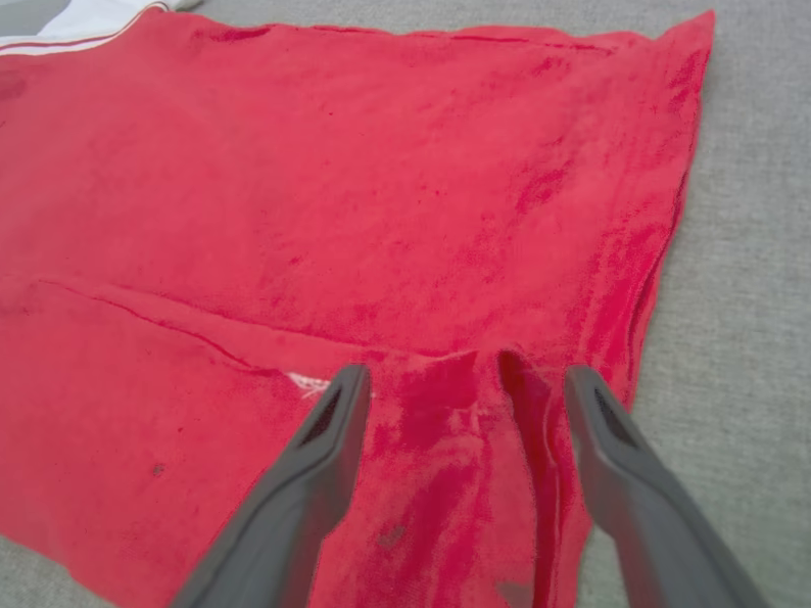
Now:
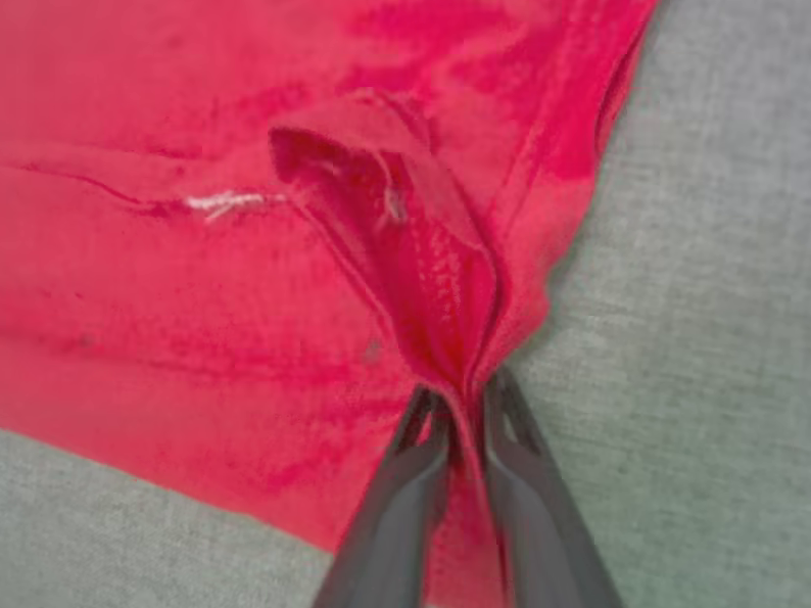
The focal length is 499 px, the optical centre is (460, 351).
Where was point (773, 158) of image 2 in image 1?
[809, 596]
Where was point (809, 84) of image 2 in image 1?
out of view
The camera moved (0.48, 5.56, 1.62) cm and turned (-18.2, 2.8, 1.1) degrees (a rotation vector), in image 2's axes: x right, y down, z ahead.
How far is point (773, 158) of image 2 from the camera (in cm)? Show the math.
Match in image 1: (809, 596)
Lens distortion: too large to triangulate
Depth ~ 10.2 cm
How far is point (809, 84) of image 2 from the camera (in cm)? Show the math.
Match in image 1: out of view, so can't triangulate
Depth ~ 10.2 cm
